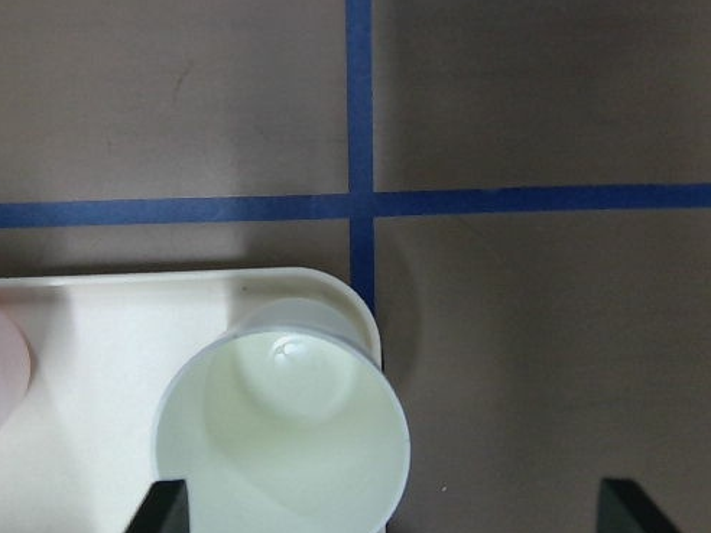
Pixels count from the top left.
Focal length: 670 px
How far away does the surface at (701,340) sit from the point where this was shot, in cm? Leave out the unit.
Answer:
28.6
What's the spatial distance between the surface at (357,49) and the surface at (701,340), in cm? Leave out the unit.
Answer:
18.8
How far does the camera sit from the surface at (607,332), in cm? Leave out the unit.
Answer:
28.4
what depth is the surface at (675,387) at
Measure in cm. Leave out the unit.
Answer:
28.9
